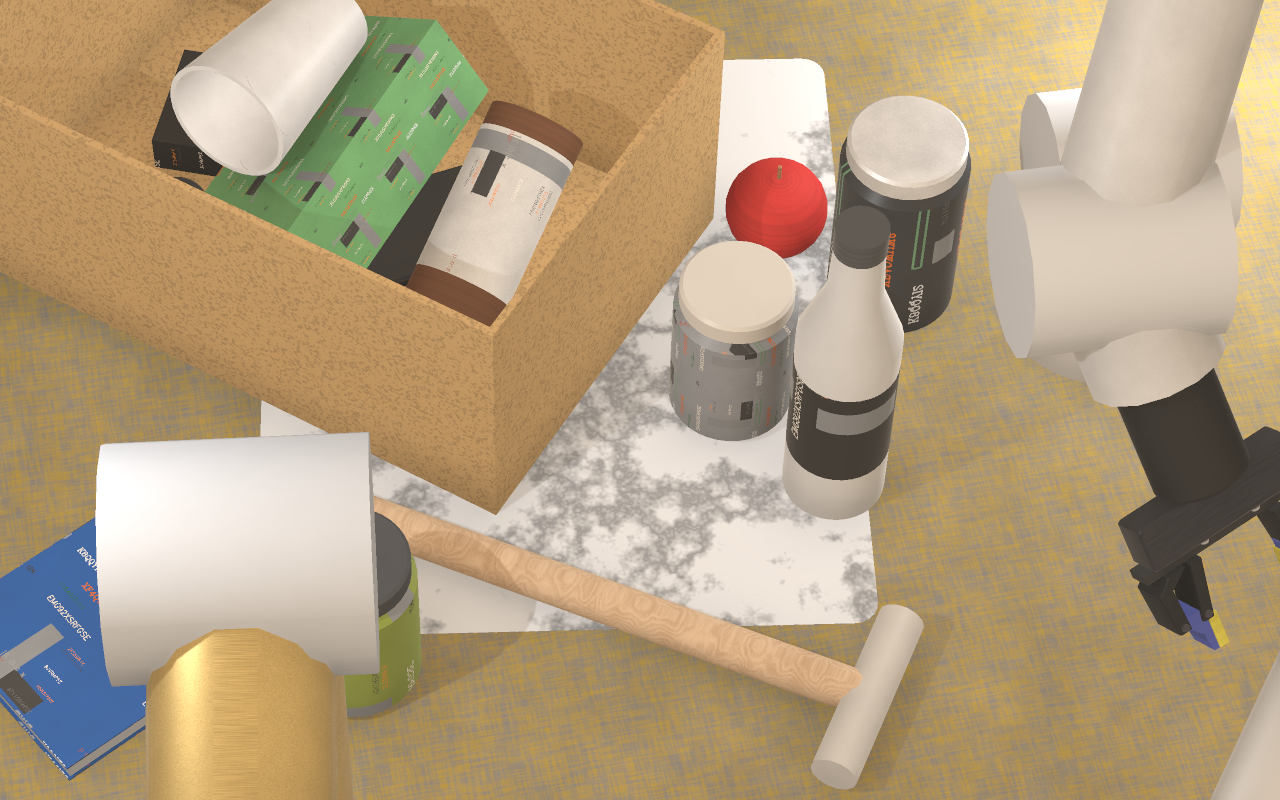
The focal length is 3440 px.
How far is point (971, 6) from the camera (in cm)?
224.8
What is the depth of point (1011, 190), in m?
1.738
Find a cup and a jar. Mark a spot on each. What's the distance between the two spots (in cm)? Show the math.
Cup: at (267, 80), depth ≈ 195.7 cm
Jar: at (733, 341), depth ≈ 195.5 cm
Offset across the image ≈ 30.3 cm
Depth offset = 195.7 - 195.5 = 0.2 cm
Straight-line distance = √(offset across the image² + depth offset²) = √(30.3² + 0.2²) = 30.3 cm
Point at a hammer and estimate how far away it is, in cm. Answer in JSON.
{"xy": [694, 633], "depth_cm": 192.5}
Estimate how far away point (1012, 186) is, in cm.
173.5
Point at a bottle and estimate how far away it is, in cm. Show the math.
Position in the image: (496, 212)
Edge pixels: (451, 191), (541, 232)
Apparent size = √((541 - 451)² + (232 - 191)²) = 99 px
Physical size ≈ 5.8 cm
Depth = focal length × physical size / apparent size = 3440 × 5.8 / 99 = 201.5 cm
